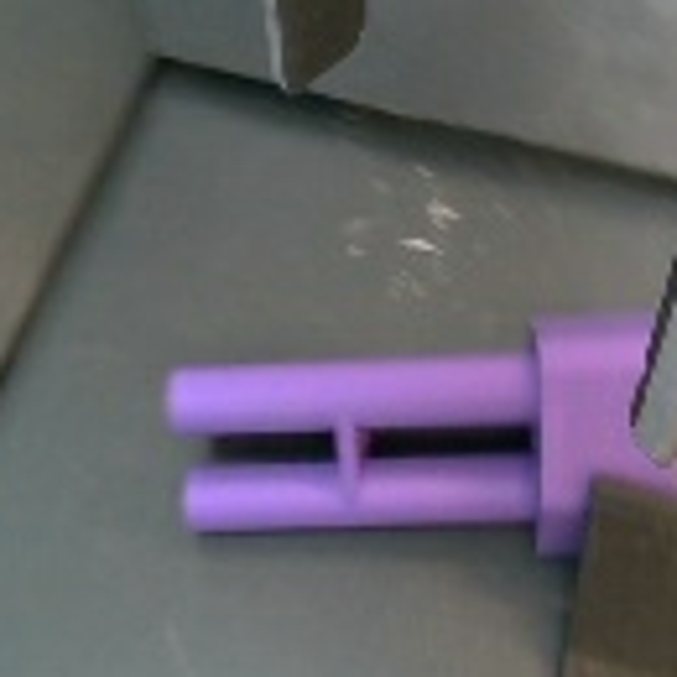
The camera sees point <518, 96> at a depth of 0.317m.
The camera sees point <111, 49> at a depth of 0.348m.
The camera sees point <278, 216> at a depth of 0.326m.
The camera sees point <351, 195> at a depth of 0.328m.
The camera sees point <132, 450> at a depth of 0.286m.
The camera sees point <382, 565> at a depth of 0.258m.
